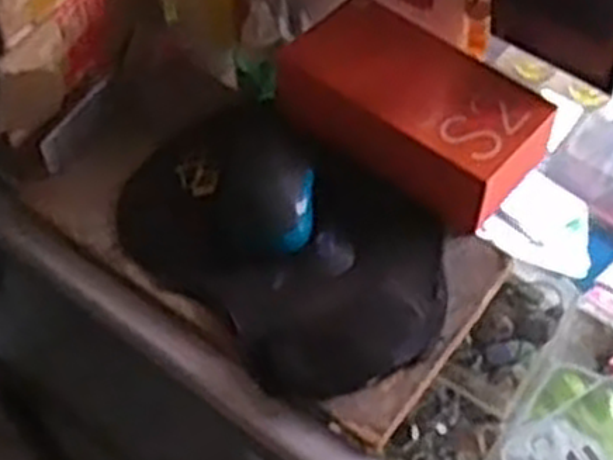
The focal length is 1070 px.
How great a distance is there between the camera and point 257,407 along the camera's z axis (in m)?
0.646

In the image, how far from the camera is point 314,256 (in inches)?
27.19

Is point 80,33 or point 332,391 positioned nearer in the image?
point 332,391

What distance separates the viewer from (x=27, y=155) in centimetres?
71.7

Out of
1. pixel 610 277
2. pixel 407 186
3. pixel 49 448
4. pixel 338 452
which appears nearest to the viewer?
pixel 338 452

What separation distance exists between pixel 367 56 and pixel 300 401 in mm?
237

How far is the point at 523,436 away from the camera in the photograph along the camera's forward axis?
761 mm

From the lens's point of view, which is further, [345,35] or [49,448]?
[49,448]

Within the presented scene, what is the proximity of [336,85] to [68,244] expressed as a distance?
203mm

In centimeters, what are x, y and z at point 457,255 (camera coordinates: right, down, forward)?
(9.7, 1.6, 68.1)

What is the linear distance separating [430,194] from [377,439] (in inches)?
6.43

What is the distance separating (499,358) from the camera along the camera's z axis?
0.775 meters

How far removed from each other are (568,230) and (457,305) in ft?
1.415

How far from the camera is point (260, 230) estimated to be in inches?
27.44

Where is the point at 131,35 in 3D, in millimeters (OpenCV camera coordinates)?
(-123, -137, 763)

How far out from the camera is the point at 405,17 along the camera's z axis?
0.740 m

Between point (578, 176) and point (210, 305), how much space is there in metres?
0.604

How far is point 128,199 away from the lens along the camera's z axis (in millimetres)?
724

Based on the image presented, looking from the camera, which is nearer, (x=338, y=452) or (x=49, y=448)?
(x=338, y=452)

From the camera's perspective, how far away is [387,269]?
0.686m

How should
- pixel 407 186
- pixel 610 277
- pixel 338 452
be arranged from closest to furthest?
pixel 338 452 → pixel 407 186 → pixel 610 277

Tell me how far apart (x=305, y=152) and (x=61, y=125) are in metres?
0.163

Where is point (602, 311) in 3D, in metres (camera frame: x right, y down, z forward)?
(0.275, 0.077, 0.984)
